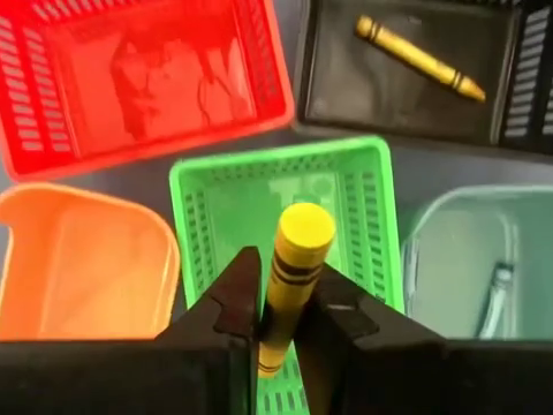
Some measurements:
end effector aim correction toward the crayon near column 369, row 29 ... right 72 mm; up 76 mm
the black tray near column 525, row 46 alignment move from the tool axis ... right 166 mm; up 66 mm
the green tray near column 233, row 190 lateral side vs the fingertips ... left
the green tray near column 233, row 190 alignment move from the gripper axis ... left 12 mm; down 22 mm
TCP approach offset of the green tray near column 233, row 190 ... 138 mm
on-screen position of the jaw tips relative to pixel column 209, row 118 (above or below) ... below
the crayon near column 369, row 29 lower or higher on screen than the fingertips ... higher
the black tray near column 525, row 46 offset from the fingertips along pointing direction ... 150 mm
